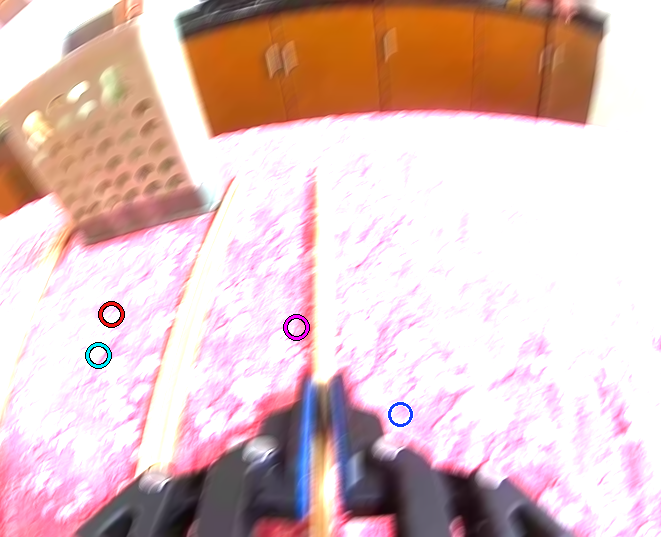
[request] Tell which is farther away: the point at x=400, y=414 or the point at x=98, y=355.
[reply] point at x=98, y=355
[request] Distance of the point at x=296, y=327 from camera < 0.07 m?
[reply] No
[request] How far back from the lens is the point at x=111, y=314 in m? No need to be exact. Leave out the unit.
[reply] 0.17
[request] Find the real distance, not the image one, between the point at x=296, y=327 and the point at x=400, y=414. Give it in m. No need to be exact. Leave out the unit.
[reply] 0.06
